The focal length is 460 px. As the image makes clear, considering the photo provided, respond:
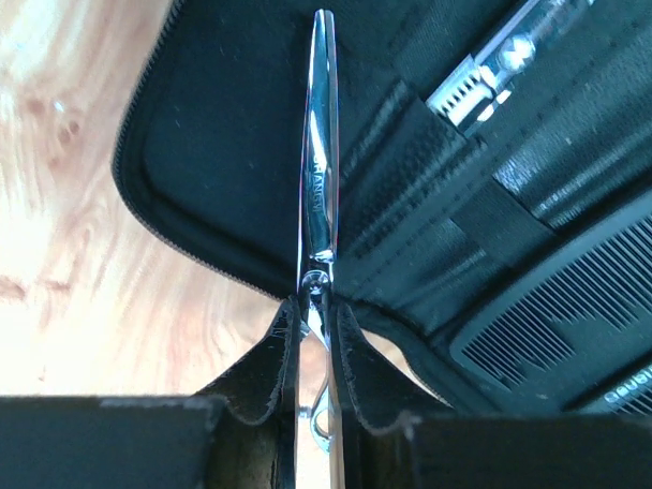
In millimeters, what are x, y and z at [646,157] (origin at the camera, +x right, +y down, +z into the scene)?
(84, -23, 121)

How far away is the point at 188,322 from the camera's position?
0.19 m

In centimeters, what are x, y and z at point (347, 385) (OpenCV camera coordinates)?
(0.4, 2.4, 8.0)

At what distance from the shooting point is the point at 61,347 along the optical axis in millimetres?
211

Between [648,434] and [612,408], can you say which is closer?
[648,434]

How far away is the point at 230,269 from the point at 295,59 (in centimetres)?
7.1

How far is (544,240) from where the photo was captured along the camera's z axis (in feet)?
0.46

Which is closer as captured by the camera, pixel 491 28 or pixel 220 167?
pixel 491 28

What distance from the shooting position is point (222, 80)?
0.12 m

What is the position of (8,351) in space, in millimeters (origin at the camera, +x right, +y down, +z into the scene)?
(-151, 51, 215)

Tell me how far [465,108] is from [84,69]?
0.10m

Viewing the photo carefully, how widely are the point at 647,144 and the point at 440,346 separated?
0.09 m

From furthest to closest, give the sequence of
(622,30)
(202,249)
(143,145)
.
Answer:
(202,249) > (143,145) > (622,30)

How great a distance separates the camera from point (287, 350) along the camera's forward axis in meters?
0.10

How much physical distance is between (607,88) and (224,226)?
0.11 m

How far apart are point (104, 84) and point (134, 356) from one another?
0.13 meters

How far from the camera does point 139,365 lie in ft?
0.70

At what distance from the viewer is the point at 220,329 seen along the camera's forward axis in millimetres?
193

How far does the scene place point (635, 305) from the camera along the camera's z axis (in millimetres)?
139

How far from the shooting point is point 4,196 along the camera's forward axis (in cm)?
15.6

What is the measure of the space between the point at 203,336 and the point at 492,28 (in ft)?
0.51

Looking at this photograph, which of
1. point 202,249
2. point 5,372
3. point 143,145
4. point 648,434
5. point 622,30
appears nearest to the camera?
point 648,434

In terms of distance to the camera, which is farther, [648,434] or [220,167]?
[220,167]
